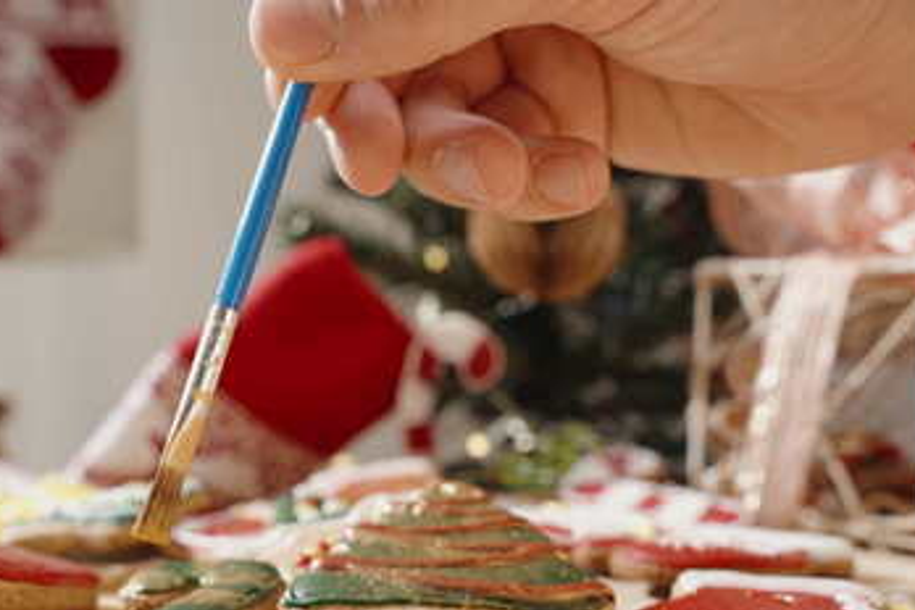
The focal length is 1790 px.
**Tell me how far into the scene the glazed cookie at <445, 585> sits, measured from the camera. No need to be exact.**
16 in

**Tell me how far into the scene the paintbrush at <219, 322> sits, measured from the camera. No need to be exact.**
16 in

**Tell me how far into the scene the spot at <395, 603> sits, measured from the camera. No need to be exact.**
16 in

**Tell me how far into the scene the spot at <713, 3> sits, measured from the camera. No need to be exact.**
16 in

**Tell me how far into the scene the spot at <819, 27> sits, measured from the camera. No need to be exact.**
16 in

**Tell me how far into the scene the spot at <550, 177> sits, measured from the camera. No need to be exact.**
18 in

